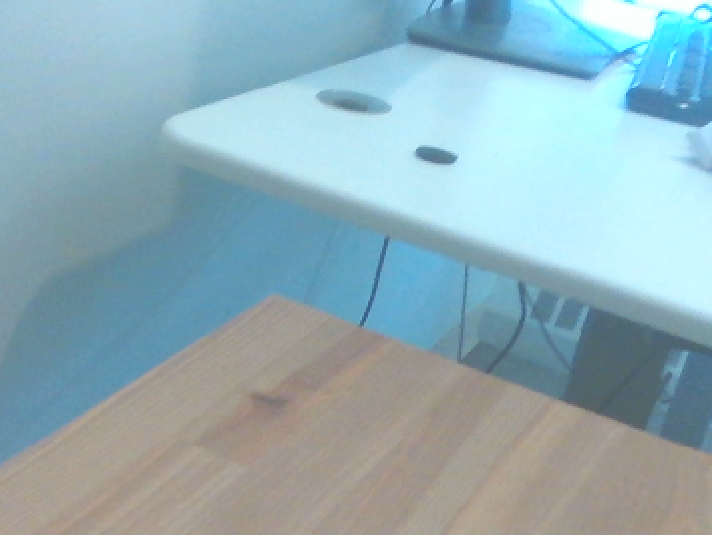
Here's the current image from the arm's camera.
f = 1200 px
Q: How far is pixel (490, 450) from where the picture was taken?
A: Around 24.5 in.
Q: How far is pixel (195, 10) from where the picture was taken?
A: Around 44.3 in.
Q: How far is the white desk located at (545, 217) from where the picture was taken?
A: Around 38.0 in.
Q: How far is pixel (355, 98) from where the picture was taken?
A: Around 47.4 in.
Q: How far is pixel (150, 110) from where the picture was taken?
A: Around 43.6 in.
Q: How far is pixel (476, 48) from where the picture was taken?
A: Around 57.5 in.
